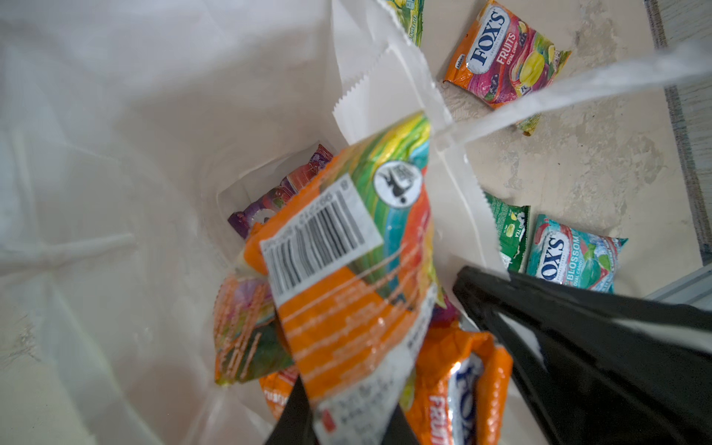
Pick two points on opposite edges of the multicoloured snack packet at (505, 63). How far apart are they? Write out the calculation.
Real span ~ 12.3 cm
Endpoints: (483, 100), (529, 26)
Apparent span = sqrt((529 - 483)**2 + (100 - 26)**2) = 87 px
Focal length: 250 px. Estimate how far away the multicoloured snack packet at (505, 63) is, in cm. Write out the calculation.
Distance = focal length * real span / apparent span = 250 * 12.3 / 87 = 35.3 cm
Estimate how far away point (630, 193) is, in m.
0.415
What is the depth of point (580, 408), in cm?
9.7
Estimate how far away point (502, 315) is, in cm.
10.6
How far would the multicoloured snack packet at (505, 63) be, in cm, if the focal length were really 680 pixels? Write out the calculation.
Distance = focal length * real span / apparent span = 680 * 12.3 / 87 = 96.1 cm
